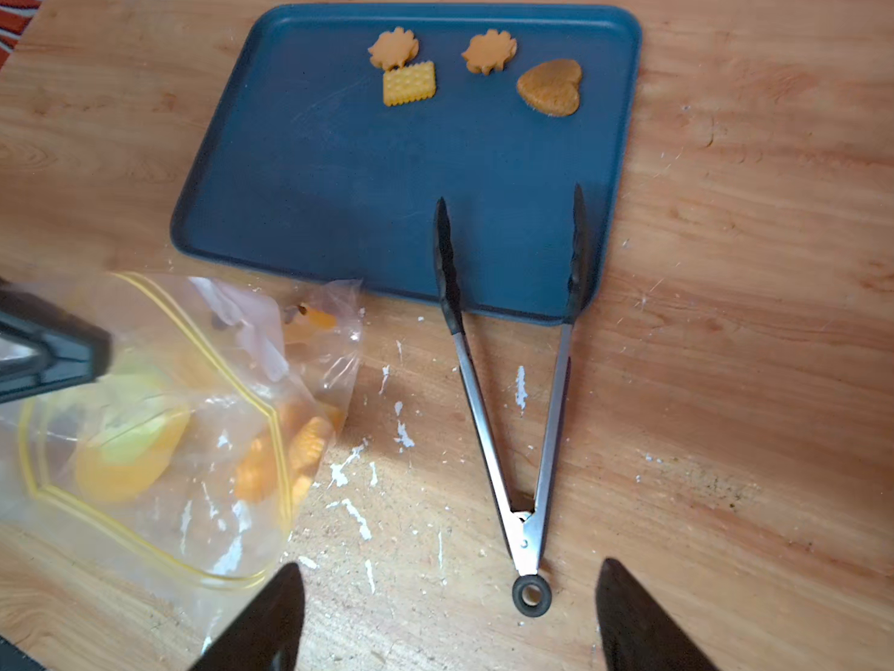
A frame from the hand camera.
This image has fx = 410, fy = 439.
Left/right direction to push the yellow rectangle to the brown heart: right.
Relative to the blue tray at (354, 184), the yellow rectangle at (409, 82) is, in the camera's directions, 0.05 m to the right, 0.09 m up and 0.00 m forward.
